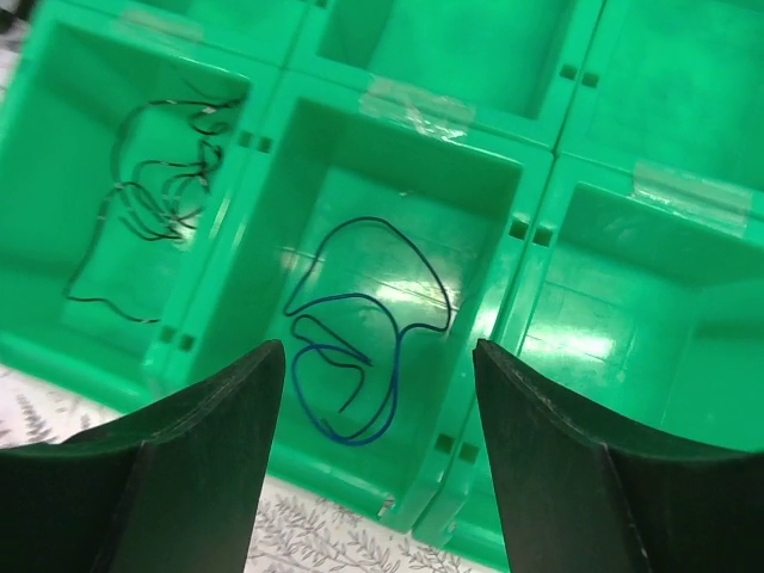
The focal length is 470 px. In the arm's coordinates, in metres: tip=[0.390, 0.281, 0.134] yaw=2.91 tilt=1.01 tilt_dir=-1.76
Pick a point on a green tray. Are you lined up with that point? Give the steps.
Green tray: at (505, 60)
Going straight down, the gripper lands at: (396, 354)
Error right in the picture ≈ 0.065 m
Error up in the picture ≈ 0.172 m
Picture right, in the arm's axes = (cos(yaw), sin(yaw)) = (cos(2.91), sin(2.91)) = (-0.973, 0.230)
Picture up, in the arm's axes = (-sin(yaw), cos(yaw)) = (-0.230, -0.973)
Move = error right * picture right + error up * picture up = 0.065 * (-0.973, 0.230) + 0.172 * (-0.230, -0.973) = (-0.103, -0.152) m
Target = tip + move = (0.390, 0.281) + (-0.103, -0.152) = (0.287, 0.129) m
Distance to move = sqrt((-0.103)^2 + (-0.152)^2) = 0.184 m
Lined up (within 0.02 m)? 0.184 >= 0.02, so no
